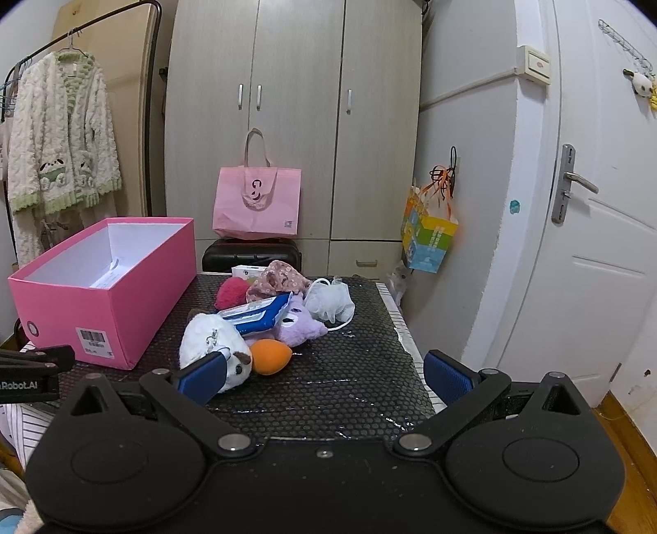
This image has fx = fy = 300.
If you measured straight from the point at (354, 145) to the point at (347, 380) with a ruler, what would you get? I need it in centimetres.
107.1
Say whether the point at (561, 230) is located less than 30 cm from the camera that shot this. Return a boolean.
false
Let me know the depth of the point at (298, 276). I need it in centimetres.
44.7
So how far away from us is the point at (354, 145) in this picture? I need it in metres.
1.157
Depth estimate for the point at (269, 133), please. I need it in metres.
1.086
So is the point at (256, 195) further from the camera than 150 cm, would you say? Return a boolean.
false
